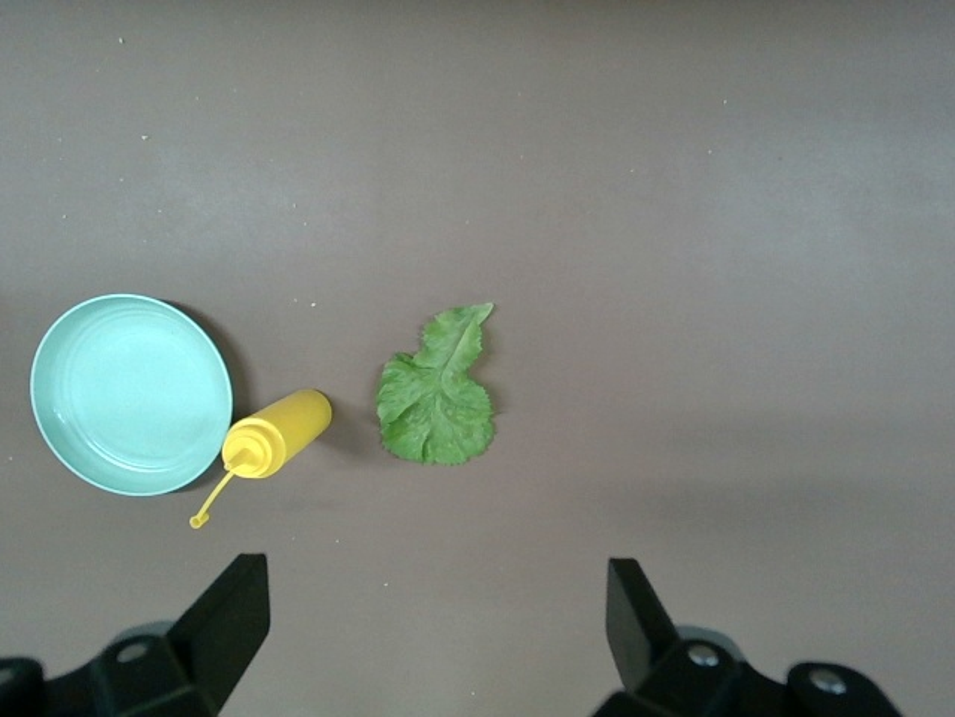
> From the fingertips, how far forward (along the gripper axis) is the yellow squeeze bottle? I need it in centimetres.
roughly 26.3 cm
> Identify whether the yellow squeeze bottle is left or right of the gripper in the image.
left
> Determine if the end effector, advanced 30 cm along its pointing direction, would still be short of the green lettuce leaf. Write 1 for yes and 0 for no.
1
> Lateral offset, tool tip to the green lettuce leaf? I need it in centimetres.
2.9 cm left
